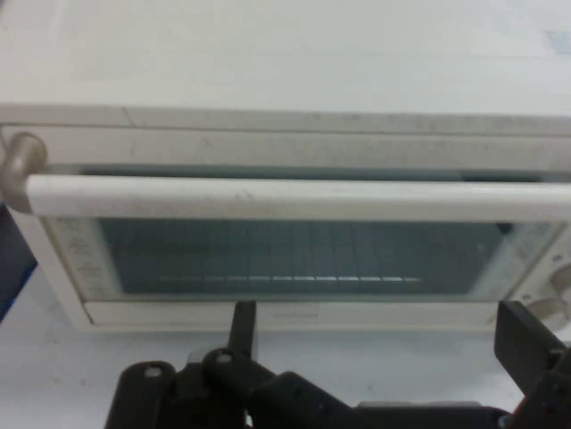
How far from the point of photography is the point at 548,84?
13.99 inches

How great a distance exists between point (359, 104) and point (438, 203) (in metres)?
0.08

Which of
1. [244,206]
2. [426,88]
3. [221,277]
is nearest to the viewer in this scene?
[244,206]

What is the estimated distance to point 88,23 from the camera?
0.36 m

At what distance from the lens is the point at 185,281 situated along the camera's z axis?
0.48 m

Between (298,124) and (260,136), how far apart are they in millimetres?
25

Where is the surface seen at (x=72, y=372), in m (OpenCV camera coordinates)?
(-0.208, 0.155, 0.532)

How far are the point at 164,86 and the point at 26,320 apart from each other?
35.7 centimetres

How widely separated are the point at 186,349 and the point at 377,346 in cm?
19.8

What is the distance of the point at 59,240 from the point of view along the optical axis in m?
0.42

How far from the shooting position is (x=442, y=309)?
514mm

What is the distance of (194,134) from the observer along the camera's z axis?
1.092 ft

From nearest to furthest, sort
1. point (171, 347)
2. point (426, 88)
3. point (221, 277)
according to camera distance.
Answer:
point (426, 88) < point (221, 277) < point (171, 347)

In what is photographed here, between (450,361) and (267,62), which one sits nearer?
(267,62)

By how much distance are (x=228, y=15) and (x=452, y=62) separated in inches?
6.12

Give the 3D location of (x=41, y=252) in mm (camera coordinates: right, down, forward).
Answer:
(-192, 30, 427)

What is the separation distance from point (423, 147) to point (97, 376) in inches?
15.12

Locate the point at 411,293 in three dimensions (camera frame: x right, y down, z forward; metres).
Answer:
(0.115, 0.073, 0.496)

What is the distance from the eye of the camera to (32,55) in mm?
336

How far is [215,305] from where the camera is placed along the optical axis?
1.622 feet

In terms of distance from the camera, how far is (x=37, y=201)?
295mm

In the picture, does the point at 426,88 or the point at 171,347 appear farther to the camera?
the point at 171,347

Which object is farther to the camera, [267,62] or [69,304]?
[69,304]
